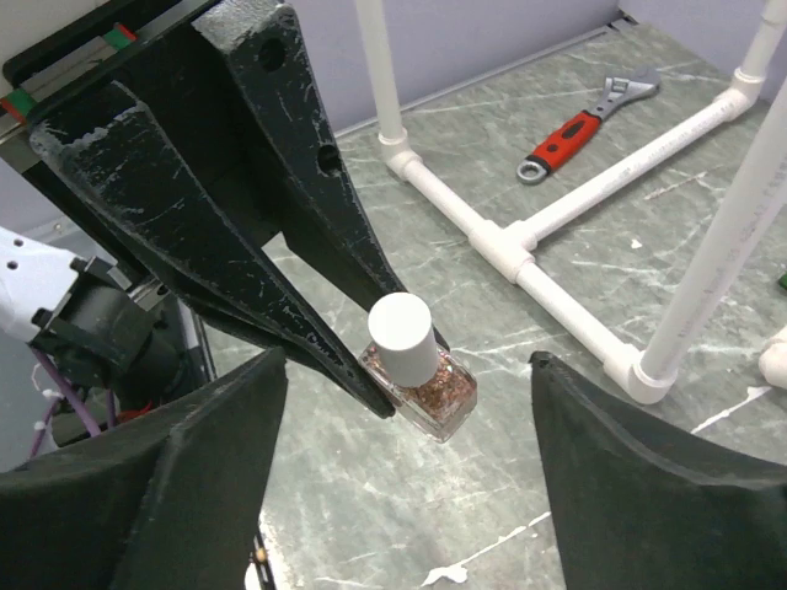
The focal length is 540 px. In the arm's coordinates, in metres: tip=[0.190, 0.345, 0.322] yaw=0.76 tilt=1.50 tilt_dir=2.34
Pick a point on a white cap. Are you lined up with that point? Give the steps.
White cap: pixel (399, 316)
Where the gripper would land if lowered straight down: (468, 559)
Offset right in the picture ≈ 0.001 m
Offset up in the picture ≈ 0.001 m
Picture right, in the arm's axes = (cos(yaw), sin(yaw)) = (cos(0.76), sin(0.76)) = (0.725, 0.689)
Picture up, in the arm's axes = (-sin(yaw), cos(yaw)) = (-0.689, 0.725)
Move = offset right × picture right + offset up × picture up = 0.001 × (0.725, 0.689) + 0.001 × (-0.689, 0.725) = (0.000, 0.001) m
New position = tip + move = (0.190, 0.345) + (0.000, 0.001) = (0.190, 0.346) m
Distance to move = √(0.000² + 0.001²) = 0.001 m
Lined up (within 0.02 m)? 0.001 < 0.02, so yes
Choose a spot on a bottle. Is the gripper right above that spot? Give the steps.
Bottle: pixel (428, 384)
Where the gripper would land if lowered straight down: (468, 559)
Offset right in the picture ≈ 0.005 m (as if seen from straight overhead; perspective puts the point's pixel left of the landing spot)
Offset up in the picture ≈ -0.001 m
Picture right, in the arm's axes = (cos(yaw), sin(yaw)) = (cos(0.76), sin(0.76)) = (0.725, 0.689)
Picture up, in the arm's axes = (-sin(yaw), cos(yaw)) = (-0.689, 0.725)
Move = offset right × picture right + offset up × picture up = 0.005 × (0.725, 0.689) + (-0.001) × (-0.689, 0.725) = (0.004, 0.003) m
New position = tip + move = (0.190, 0.345) + (0.004, 0.003) = (0.194, 0.348) m
Distance to move = √(0.004² + 0.003²) = 0.005 m
Lined up (within 0.02 m)? 0.005 < 0.02, so yes
